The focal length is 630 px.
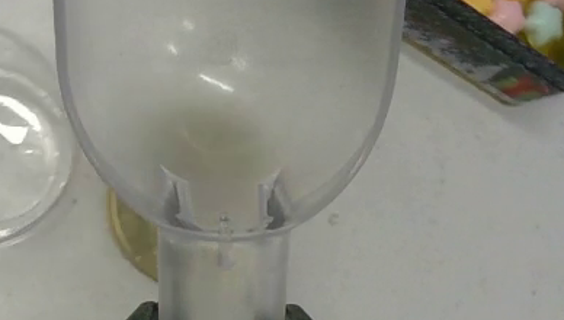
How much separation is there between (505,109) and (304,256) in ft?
0.47

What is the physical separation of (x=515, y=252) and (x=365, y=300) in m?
0.10

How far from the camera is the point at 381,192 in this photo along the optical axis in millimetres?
335

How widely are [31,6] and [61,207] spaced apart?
0.09 metres

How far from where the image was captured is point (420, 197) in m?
0.34

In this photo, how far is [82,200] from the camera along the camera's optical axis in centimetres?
28.3

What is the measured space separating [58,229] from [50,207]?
11 mm

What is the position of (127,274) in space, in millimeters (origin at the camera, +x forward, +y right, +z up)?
(287, -72, -53)

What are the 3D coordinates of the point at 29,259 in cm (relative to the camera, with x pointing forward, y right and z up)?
(27.3, -11.4, -4.5)

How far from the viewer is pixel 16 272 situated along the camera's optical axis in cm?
27.1

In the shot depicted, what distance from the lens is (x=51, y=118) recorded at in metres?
0.28

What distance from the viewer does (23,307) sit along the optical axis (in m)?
0.27

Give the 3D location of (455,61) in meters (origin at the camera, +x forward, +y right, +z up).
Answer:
(0.345, 0.090, 0.050)

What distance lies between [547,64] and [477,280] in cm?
11.8

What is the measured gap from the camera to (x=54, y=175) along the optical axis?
280 mm

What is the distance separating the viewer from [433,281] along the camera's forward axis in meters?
0.34

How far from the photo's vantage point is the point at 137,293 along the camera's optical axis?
0.29 meters

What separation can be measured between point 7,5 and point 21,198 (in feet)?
0.28
